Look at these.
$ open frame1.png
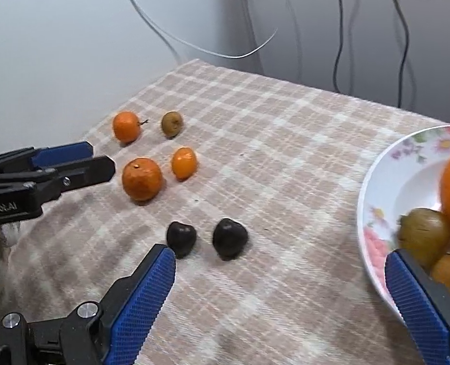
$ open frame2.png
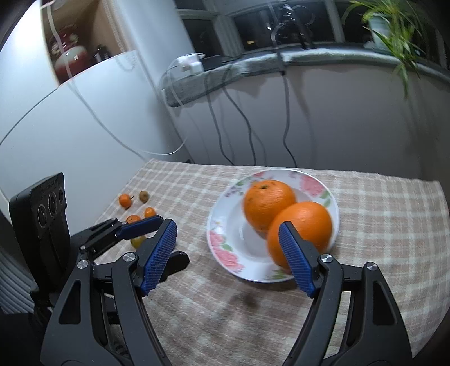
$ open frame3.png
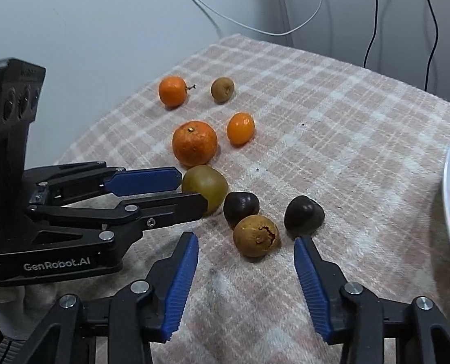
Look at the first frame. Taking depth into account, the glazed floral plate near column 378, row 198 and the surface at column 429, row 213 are 4 centimetres apart.
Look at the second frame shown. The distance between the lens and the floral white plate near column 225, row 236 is 23 centimetres.
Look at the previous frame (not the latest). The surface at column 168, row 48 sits 53 centimetres from the camera.
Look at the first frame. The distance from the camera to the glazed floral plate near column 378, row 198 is 16 centimetres.
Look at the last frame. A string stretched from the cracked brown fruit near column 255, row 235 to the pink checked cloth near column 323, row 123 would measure 12 centimetres.
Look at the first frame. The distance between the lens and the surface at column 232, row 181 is 25 centimetres.
